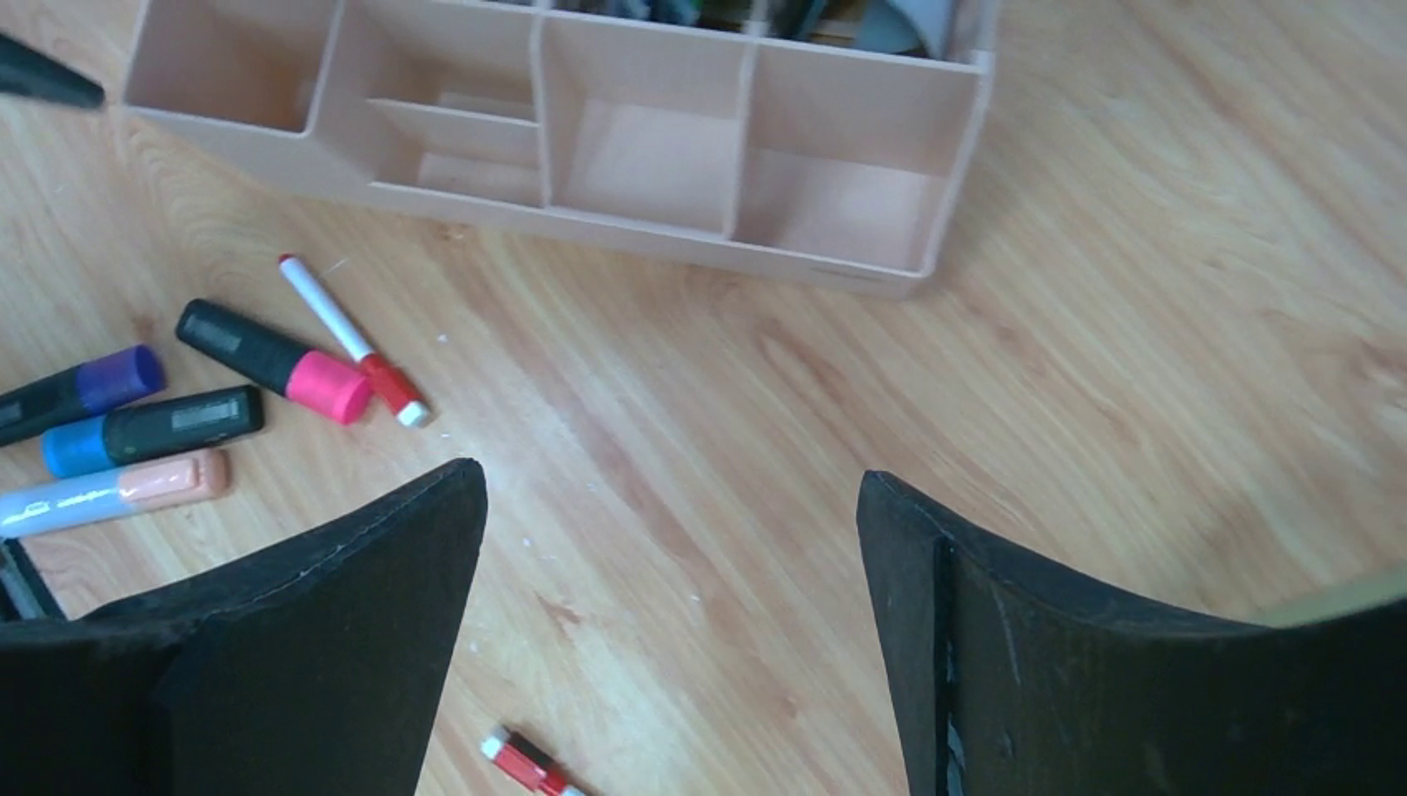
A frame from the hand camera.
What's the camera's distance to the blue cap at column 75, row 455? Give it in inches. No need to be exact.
14 inches
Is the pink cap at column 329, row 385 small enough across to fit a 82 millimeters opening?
yes
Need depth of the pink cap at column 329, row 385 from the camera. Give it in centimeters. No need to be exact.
33 centimeters
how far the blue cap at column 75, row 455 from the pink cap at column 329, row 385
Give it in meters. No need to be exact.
0.14 meters
